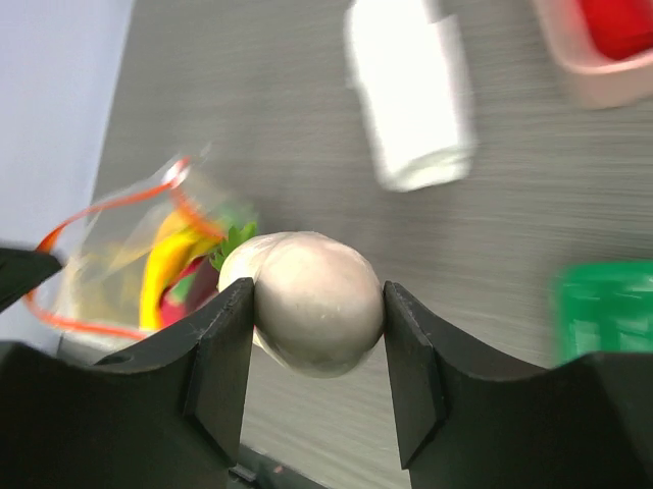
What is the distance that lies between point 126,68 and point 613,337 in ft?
2.43

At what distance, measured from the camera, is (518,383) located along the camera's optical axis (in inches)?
1.88

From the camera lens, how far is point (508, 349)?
33.0 cm

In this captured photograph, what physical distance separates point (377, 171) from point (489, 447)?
364mm

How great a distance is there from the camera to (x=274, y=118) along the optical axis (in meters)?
0.48

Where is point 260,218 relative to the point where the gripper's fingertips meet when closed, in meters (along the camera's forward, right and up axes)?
(0.324, -0.077, 0.048)

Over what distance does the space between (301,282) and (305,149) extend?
0.34m

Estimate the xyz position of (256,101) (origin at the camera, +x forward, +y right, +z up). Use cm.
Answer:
(50.1, -9.0, 18.0)

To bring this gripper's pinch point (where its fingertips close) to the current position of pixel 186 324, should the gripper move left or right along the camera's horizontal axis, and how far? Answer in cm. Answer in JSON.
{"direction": "left", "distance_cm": 3.3}

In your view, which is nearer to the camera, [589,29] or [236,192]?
[589,29]

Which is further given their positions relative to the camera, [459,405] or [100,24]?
[100,24]

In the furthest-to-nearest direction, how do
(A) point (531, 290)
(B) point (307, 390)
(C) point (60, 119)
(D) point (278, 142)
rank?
(C) point (60, 119) > (D) point (278, 142) > (B) point (307, 390) > (A) point (531, 290)

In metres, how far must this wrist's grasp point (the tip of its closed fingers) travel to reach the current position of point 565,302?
0.20

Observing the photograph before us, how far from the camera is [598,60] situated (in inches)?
10.82

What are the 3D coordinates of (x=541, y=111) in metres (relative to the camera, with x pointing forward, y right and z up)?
(0.340, 0.183, 0.114)

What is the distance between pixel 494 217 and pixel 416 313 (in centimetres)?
26.8

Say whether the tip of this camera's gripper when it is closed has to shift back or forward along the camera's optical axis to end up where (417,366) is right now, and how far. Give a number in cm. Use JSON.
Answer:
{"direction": "back", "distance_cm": 5.2}

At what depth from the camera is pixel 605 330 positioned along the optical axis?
0.845 ft

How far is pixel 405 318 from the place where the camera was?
0.370ft

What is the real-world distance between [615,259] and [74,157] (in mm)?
782

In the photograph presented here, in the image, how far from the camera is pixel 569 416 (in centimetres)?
4.4

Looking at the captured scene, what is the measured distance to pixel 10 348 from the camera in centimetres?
3.9

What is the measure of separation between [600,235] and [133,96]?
2.153 feet

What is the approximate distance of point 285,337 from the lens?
134 millimetres

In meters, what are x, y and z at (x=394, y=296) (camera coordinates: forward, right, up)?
(0.133, 0.022, -0.018)

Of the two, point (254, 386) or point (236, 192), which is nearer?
point (254, 386)

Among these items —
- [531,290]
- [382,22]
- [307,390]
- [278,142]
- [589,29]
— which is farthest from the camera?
[278,142]
